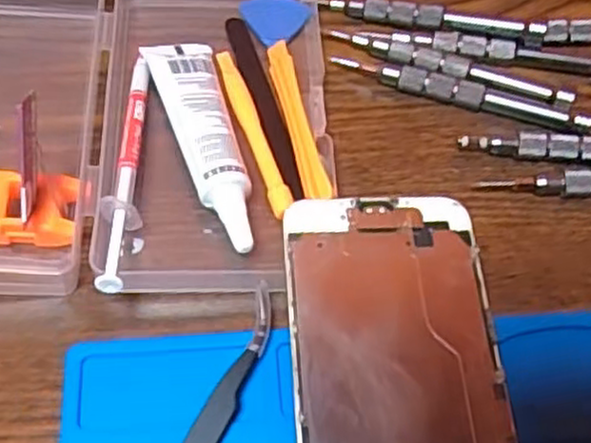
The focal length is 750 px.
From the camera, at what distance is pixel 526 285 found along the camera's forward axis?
265 millimetres

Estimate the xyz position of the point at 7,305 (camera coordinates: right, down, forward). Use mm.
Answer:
(-101, 30, 255)

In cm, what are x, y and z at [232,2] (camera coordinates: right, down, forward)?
(-2.8, -9.7, 32.8)

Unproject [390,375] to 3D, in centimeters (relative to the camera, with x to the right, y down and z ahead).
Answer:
(2.9, 4.7, 23.1)

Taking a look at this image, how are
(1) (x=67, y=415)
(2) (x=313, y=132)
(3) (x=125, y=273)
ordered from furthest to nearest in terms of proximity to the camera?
(2) (x=313, y=132) > (3) (x=125, y=273) > (1) (x=67, y=415)

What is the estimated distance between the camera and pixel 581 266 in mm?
269

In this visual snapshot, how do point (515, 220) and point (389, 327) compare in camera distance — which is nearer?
point (389, 327)

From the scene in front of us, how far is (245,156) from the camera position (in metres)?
0.280

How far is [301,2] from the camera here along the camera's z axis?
32.9 cm

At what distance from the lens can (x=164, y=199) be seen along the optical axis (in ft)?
0.920

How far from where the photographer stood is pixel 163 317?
0.254 metres

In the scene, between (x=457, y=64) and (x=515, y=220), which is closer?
(x=515, y=220)

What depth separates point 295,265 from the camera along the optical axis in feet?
0.809

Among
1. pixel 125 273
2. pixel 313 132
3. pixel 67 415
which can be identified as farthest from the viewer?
pixel 313 132

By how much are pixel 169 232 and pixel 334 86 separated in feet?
0.310

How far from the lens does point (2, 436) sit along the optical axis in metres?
0.230

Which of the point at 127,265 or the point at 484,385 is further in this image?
the point at 127,265

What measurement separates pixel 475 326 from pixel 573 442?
45 millimetres

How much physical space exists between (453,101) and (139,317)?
15.0 cm

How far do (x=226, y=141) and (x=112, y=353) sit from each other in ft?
0.280

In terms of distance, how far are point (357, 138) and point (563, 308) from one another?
0.098m

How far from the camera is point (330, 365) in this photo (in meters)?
0.230

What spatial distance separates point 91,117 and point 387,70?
0.394 feet
